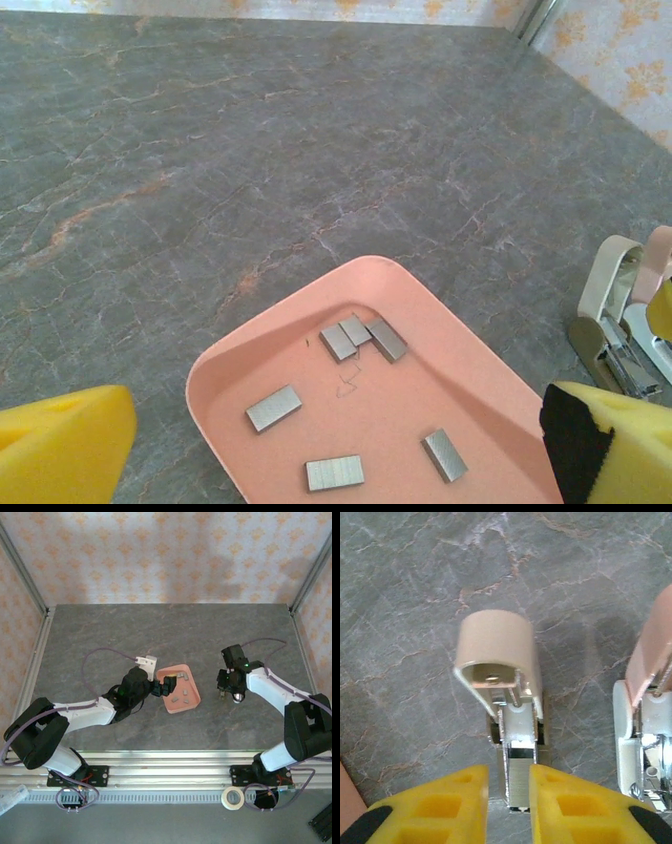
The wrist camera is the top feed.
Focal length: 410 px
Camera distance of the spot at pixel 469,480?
Approx. 20.7 cm
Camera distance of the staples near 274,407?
Approx. 20.3 cm
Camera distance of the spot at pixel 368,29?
Approx. 53.0 cm
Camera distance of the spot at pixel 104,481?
Approx. 8.5 cm
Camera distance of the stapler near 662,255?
Approx. 27.7 cm
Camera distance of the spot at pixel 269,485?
Approx. 18.6 cm
